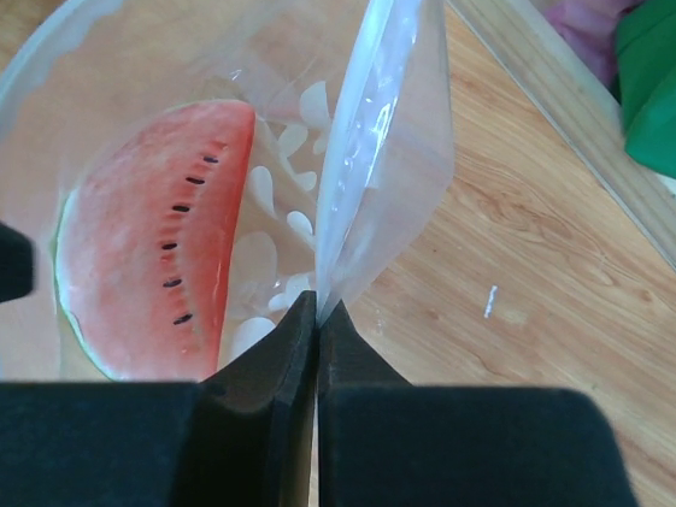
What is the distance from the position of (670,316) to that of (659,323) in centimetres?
1.2

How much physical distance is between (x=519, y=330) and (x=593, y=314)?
0.213 ft

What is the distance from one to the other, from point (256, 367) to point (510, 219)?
1.088 ft

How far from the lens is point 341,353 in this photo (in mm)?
94

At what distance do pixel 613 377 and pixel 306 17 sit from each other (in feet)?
1.253

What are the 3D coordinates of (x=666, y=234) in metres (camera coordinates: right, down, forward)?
(0.263, -0.015, 0.369)

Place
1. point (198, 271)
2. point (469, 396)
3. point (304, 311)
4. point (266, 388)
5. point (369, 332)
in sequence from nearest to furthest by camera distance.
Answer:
point (469, 396)
point (266, 388)
point (304, 311)
point (198, 271)
point (369, 332)

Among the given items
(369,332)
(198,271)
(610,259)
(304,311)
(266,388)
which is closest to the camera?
(266,388)

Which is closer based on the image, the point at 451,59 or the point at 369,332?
the point at 369,332

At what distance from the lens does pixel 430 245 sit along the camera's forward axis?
0.366 metres

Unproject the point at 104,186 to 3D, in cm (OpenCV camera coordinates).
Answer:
(-10.5, -3.0, 21.0)

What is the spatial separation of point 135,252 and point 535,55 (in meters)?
0.322

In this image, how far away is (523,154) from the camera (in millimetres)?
384

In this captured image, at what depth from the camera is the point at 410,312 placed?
1.176 feet

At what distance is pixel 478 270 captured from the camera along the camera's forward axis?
1.209 feet

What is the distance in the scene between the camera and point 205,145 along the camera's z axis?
8.71 inches

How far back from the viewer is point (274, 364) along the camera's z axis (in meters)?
0.089

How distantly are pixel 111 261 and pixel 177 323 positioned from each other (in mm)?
39

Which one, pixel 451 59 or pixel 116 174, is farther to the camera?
pixel 451 59

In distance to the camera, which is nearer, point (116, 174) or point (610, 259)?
point (116, 174)

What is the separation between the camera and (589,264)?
38.0 centimetres

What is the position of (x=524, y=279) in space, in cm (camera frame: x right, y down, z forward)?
(14.9, 2.1, 37.2)

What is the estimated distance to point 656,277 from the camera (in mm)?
385
